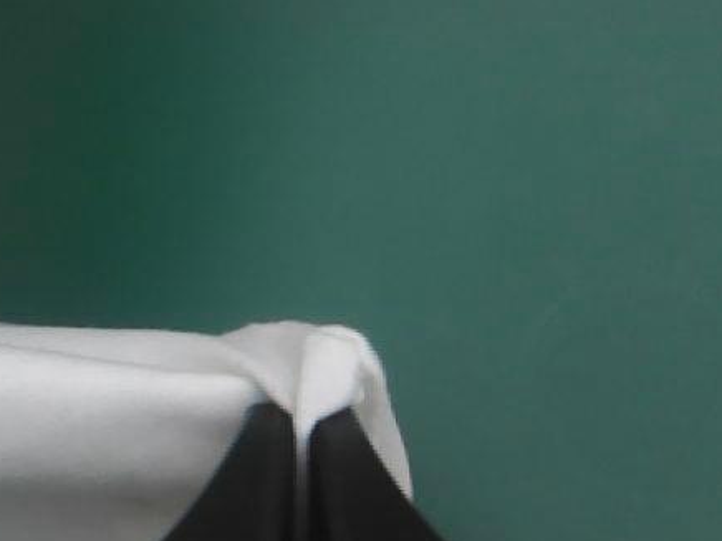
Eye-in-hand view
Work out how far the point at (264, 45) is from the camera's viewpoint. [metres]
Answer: Depth: 0.456 m.
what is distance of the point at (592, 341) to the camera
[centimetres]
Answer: The depth is 41.5 cm.
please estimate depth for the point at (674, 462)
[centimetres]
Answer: Estimated at 40.1 cm.
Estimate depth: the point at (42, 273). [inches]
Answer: Its depth is about 16.5 in.
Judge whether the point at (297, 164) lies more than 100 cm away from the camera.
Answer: no
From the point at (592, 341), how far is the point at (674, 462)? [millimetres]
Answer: About 65 mm.
